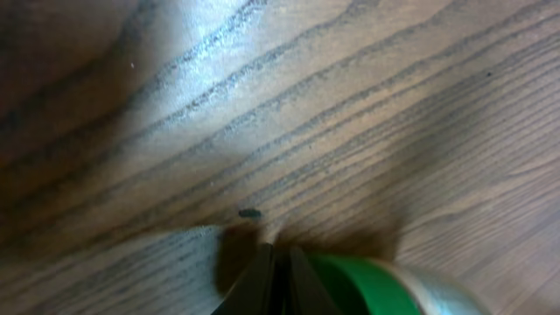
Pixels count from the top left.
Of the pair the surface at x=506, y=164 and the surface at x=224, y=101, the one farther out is the surface at x=506, y=164.
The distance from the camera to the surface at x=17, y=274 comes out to 0.081 m.
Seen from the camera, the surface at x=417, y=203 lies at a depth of 0.152 m.
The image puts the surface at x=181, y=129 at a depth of 0.087 m.
